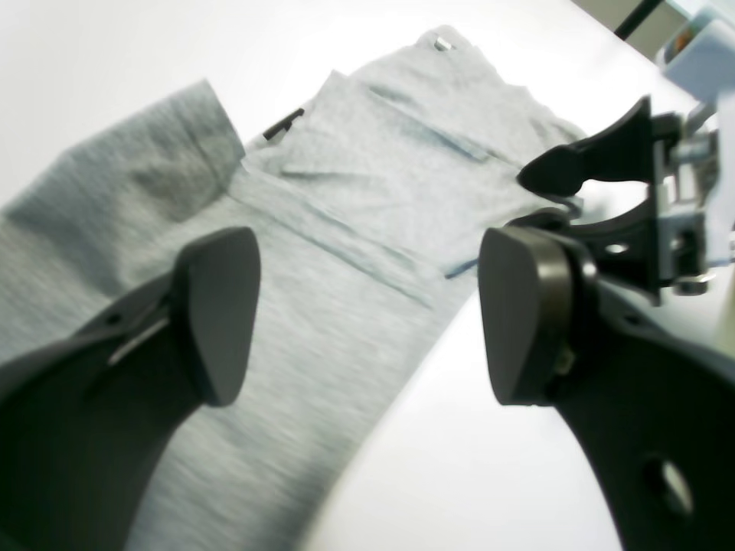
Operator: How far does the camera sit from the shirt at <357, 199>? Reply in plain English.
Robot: The camera is separated from the shirt at <357, 199> by 245 millimetres.
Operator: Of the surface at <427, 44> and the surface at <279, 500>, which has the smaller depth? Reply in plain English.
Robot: For the surface at <427, 44> versus the surface at <279, 500>, closer to the camera is the surface at <279, 500>.
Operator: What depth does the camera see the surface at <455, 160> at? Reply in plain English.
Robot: From the viewpoint of this photo, the surface at <455, 160> is 274 millimetres away.
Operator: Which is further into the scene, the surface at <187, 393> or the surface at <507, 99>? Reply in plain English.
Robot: From the camera's viewpoint, the farther of the surface at <187, 393> and the surface at <507, 99> is the surface at <507, 99>.
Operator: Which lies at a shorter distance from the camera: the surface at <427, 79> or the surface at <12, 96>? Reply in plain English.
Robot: From the camera's viewpoint, the closer of the surface at <427, 79> and the surface at <12, 96> is the surface at <12, 96>.
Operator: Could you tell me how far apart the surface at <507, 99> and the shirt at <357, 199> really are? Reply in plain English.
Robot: Between the surface at <507, 99> and the shirt at <357, 199>, the distance is 153 millimetres.
